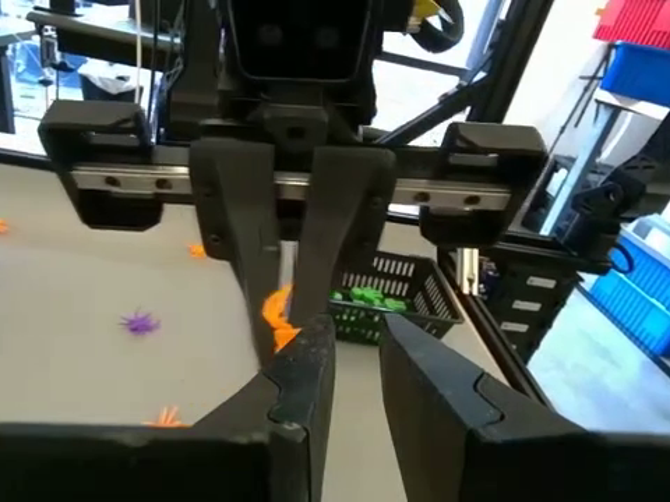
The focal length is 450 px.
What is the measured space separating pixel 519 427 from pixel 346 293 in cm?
43.7

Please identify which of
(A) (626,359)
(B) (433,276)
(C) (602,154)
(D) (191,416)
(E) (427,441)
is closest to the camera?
(E) (427,441)

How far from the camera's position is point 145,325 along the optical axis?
1.250 ft

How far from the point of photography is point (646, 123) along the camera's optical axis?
2392mm

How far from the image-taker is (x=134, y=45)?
0.881 m

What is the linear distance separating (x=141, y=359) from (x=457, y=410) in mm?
341

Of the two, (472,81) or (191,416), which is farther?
(472,81)

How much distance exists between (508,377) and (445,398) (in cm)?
42.8

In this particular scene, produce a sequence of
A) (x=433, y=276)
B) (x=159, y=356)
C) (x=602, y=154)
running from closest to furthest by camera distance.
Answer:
(x=159, y=356), (x=433, y=276), (x=602, y=154)

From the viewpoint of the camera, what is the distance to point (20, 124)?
2.157 m

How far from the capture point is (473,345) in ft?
1.563

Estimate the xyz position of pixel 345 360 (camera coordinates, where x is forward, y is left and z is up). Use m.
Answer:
(0.409, -0.009, -0.099)

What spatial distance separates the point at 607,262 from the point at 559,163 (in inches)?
108.55

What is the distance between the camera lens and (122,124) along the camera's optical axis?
156mm

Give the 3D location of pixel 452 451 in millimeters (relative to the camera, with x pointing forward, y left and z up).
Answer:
(63, -16, -27)

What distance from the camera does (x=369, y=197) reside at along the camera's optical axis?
0.521ft

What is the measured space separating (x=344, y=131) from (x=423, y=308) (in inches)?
13.38

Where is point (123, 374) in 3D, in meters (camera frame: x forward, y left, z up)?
(0.331, 0.162, -0.094)

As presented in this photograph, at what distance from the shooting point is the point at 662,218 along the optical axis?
2.575m

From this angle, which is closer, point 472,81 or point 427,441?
point 427,441

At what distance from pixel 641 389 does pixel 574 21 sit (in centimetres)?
221.2

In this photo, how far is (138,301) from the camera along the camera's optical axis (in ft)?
1.331

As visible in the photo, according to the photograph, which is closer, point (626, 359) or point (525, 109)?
point (626, 359)
